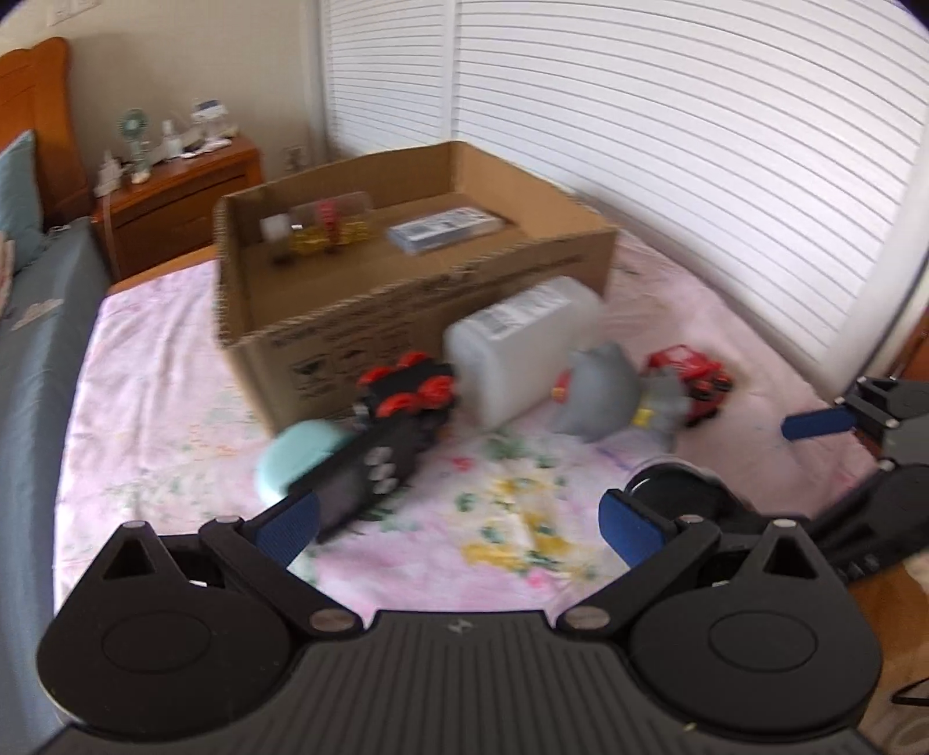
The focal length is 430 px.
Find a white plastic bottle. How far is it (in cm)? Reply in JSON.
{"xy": [508, 352], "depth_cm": 20.9}
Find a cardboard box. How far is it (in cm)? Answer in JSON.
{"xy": [298, 331], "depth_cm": 19.3}
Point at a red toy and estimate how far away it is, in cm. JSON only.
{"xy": [704, 376], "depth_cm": 24.2}
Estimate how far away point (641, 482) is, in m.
0.188
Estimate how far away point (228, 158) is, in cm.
84.8
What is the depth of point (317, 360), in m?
0.211
